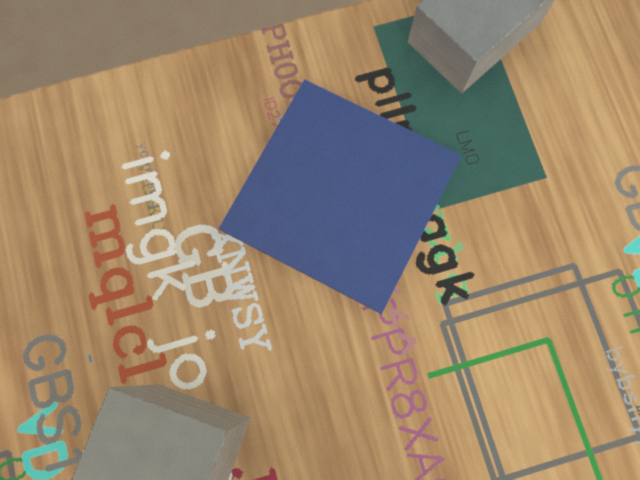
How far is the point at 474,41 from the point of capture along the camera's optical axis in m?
0.25

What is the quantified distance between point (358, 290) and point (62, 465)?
13.8 cm

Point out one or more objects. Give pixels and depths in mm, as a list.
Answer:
- tile (341, 195): 268 mm

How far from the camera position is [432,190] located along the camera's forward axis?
0.27m

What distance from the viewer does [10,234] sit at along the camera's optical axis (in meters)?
0.27

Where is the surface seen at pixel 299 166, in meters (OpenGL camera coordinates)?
(-0.009, 0.032, -0.271)

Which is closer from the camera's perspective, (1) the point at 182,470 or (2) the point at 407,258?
(1) the point at 182,470

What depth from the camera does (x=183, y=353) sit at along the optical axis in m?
0.26

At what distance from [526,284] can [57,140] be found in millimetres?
214

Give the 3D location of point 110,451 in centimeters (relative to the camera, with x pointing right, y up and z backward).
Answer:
(-6.4, -6.5, -19.1)

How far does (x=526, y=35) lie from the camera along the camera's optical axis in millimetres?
284

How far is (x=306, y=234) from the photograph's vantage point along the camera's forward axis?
265 millimetres

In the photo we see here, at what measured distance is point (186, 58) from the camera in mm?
285

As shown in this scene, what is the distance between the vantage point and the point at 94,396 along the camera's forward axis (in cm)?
25.3

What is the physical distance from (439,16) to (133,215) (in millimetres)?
154

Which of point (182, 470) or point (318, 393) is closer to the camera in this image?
point (182, 470)

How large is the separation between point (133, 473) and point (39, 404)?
8.5cm

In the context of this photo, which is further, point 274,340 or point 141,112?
point 141,112
